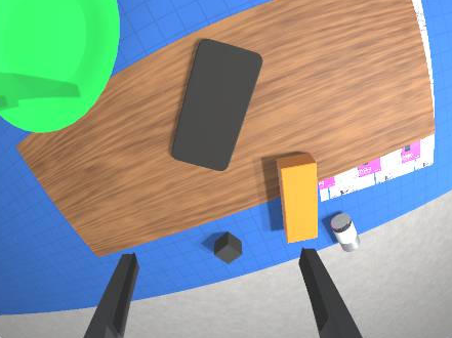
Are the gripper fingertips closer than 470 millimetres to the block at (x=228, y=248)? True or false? true
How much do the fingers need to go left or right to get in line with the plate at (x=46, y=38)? That's 21.7 centimetres to the left.
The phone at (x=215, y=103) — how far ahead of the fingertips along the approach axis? Approximately 23.2 centimetres.
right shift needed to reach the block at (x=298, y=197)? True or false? true
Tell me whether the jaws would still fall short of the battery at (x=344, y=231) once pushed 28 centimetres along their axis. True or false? false
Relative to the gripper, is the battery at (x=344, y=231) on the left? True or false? false
